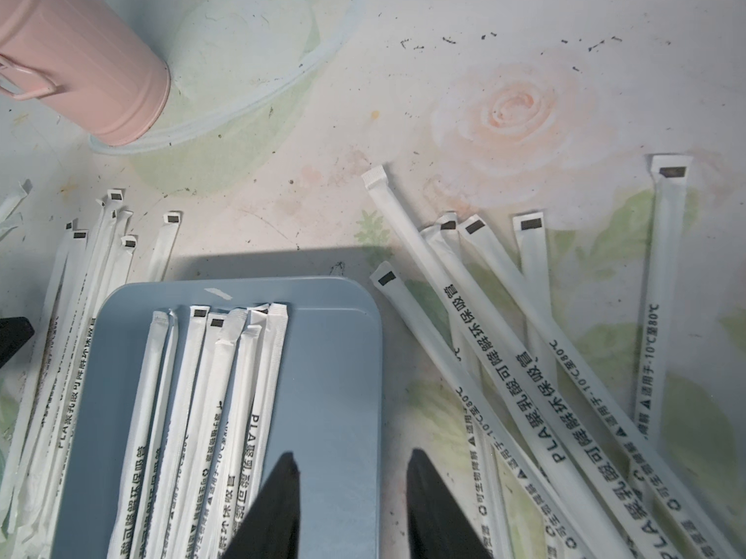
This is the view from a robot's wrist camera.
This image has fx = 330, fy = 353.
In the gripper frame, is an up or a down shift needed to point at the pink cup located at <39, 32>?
up
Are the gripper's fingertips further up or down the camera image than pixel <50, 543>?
up
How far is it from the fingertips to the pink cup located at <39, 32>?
310 mm
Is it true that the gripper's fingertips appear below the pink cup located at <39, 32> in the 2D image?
yes
